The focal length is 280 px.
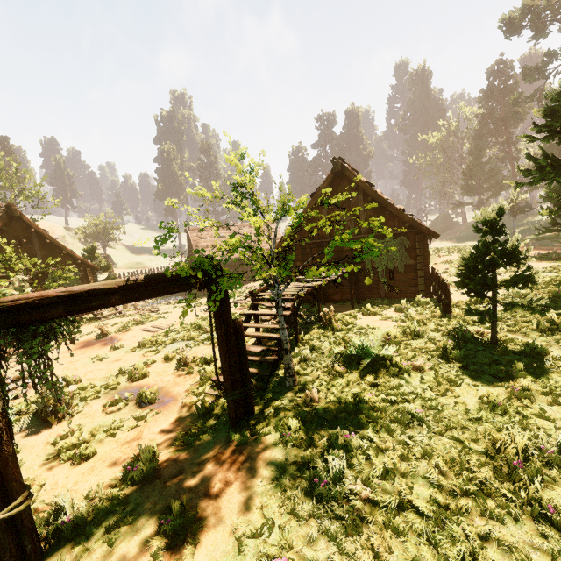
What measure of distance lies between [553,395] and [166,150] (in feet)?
292

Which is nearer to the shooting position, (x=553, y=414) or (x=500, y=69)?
(x=553, y=414)

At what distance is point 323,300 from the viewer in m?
16.1

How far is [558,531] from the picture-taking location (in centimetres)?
320

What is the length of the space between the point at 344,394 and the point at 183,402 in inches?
167

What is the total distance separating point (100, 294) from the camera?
172 inches

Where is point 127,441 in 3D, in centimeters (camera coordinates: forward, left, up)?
(623, 340, -357)

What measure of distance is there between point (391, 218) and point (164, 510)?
15.1 m

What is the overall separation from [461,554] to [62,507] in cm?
558

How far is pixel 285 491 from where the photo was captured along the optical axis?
4.12 metres

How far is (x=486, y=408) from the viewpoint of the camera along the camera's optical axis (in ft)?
16.8

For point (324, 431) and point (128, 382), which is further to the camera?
point (128, 382)

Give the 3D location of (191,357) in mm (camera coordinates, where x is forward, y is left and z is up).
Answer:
(10375, 3291, -2837)

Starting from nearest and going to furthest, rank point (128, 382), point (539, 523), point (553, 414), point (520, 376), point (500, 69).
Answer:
point (539, 523) < point (553, 414) < point (520, 376) < point (128, 382) < point (500, 69)

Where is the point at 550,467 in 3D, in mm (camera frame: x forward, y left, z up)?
(4004, -3848, -2671)

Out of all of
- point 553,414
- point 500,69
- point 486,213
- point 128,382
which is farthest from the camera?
point 500,69

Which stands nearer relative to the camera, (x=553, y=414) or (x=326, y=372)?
(x=553, y=414)

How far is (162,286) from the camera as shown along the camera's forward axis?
16.3 ft

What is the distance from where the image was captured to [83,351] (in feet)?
41.8

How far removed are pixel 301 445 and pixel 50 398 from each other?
8.11 m

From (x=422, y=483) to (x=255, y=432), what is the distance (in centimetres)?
293

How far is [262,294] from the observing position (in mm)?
9438

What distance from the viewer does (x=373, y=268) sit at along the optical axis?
619 inches
